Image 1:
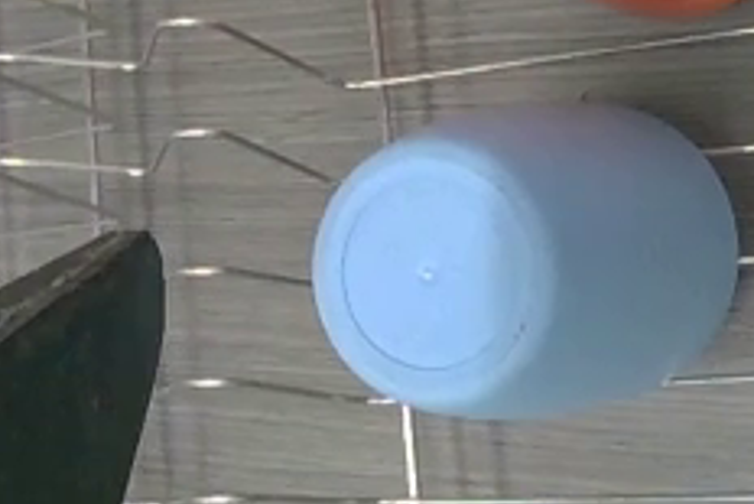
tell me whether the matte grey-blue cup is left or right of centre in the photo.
right

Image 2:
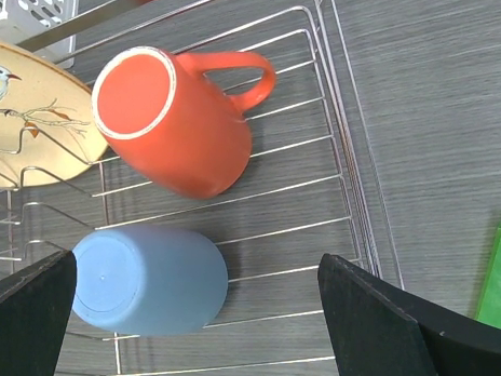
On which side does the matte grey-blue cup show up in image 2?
left

